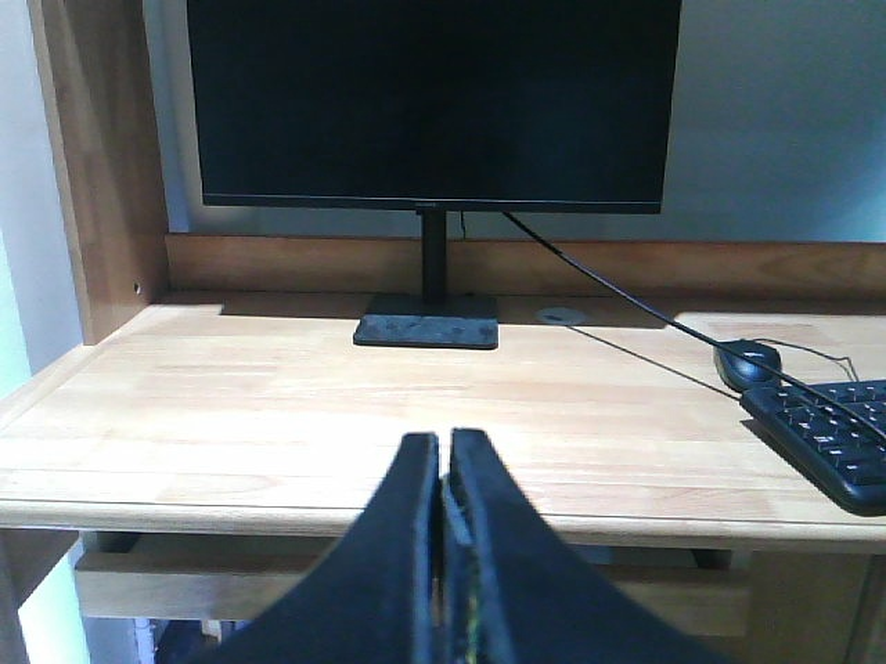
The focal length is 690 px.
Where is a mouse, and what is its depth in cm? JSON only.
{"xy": [745, 368], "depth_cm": 70.3}
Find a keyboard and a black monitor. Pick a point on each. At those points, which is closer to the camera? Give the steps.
Keyboard: pixel (831, 440), depth: about 55.7 cm
Black monitor: pixel (432, 104), depth: about 76.9 cm
Compare the depths: 55.7 < 76.9
Closer to the camera: keyboard
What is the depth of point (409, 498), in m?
0.092
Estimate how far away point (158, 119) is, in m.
0.941
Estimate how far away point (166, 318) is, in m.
0.885
